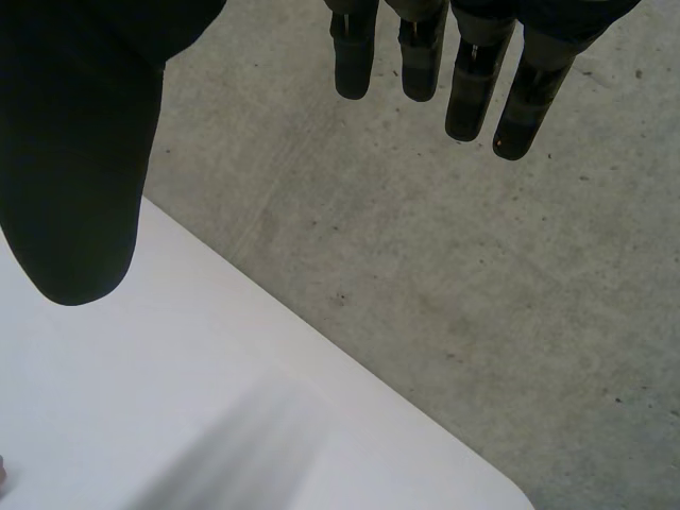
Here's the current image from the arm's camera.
Of the spot at pixel (267, 206) and the spot at pixel (218, 367), the camera is farther from the spot at pixel (267, 206).
The camera depth at the spot at pixel (530, 471) is 68cm.
Seen from the camera, of the spot at pixel (354, 218) and the spot at pixel (311, 388) the further one is the spot at pixel (354, 218).
A straight line from the spot at pixel (530, 471) to the spot at pixel (354, 218) would be 50cm long.
